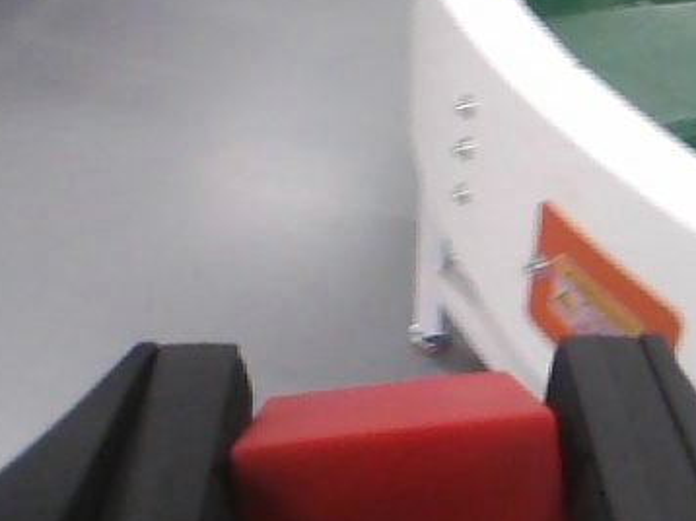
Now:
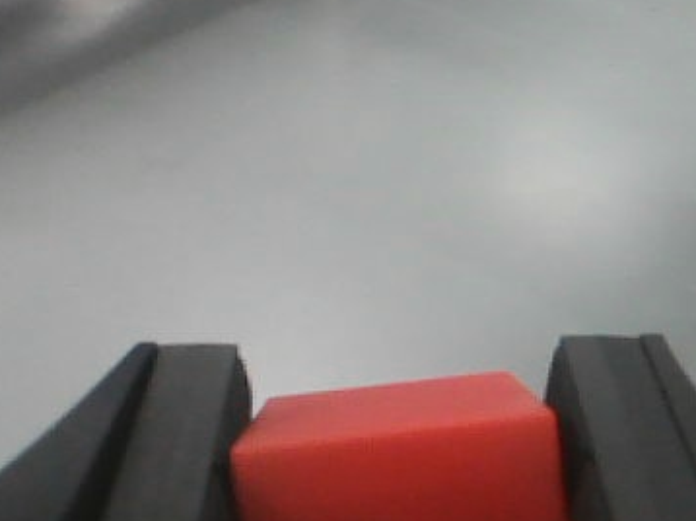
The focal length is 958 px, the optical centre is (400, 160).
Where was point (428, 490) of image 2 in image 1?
moved
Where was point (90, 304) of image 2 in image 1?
out of view
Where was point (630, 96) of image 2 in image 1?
[302, 110]
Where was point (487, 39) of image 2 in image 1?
[140, 73]
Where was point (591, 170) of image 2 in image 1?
[273, 202]
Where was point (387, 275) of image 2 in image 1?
[58, 383]
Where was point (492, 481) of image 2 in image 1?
moved
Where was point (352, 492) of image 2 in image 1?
moved
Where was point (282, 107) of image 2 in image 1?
out of view
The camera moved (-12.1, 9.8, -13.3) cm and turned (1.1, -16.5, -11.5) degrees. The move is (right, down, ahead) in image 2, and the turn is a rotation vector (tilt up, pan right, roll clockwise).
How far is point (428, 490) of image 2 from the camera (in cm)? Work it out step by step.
In image 1: it moved, so can't triangulate
Depth ≈ 9.7 cm
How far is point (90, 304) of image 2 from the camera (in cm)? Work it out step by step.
In image 1: out of view, so can't triangulate
Depth ≈ 159.9 cm
